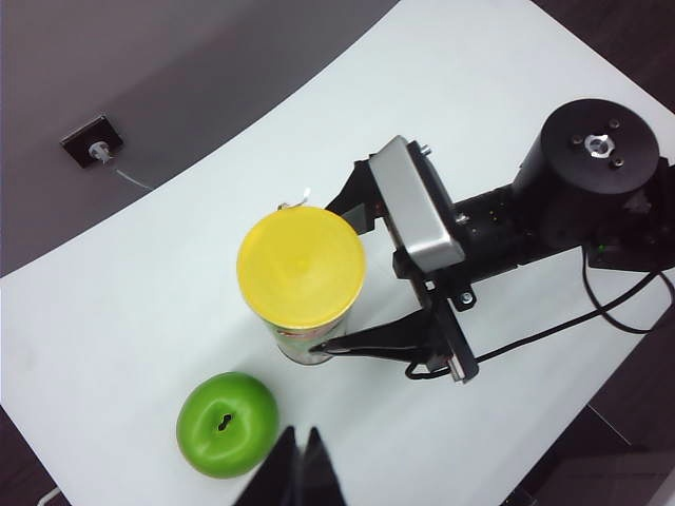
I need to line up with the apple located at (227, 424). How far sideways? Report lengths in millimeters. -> left 85
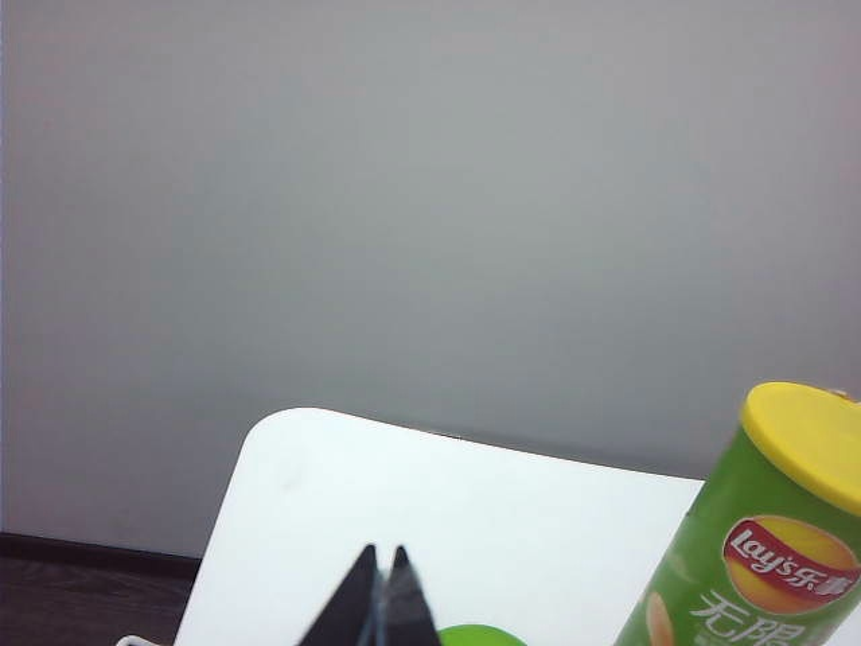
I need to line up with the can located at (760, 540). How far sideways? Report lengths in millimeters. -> right 124
